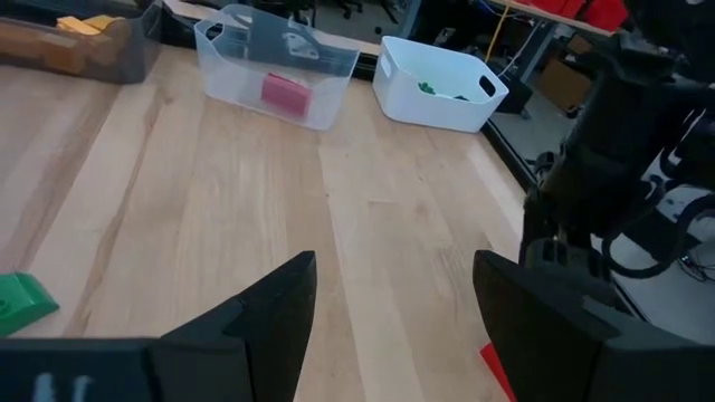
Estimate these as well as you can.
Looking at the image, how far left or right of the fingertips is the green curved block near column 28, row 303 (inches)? left 8.1 inches
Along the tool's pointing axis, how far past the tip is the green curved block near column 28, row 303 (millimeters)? 82 millimeters
